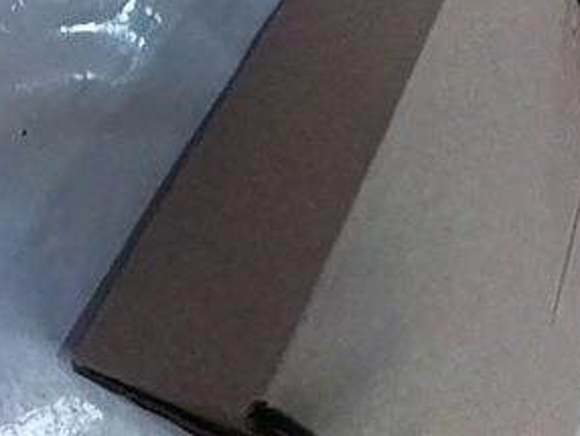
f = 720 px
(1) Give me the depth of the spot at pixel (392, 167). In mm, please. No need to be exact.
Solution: 121 millimeters.
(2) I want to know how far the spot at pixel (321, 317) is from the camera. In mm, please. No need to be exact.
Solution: 109 millimeters.
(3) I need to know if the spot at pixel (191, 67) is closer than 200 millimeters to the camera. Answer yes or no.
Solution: Yes.
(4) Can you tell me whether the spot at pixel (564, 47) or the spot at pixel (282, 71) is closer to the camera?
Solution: The spot at pixel (282, 71).
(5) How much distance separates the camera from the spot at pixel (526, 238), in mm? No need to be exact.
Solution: 163 millimeters.
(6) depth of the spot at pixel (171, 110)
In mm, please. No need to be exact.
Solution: 149 millimeters.
